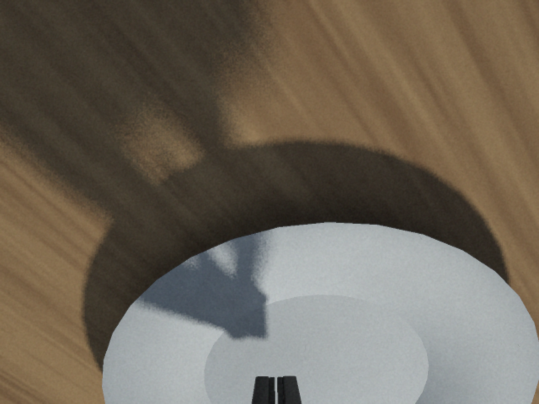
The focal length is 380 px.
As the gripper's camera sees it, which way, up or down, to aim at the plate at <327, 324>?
Up.
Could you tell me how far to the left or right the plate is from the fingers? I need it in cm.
Right by 1.8 cm.
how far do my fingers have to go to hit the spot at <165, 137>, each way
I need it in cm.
Left by 3.1 cm, up by 7.9 cm and forward by 2.4 cm.
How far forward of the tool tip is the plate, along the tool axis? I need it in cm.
1.7 cm.
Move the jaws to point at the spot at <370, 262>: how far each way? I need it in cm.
Right by 2.7 cm and up by 4.7 cm.
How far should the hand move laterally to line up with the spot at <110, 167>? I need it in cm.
Left by 4.7 cm.
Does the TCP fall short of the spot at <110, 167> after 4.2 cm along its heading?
Nope.
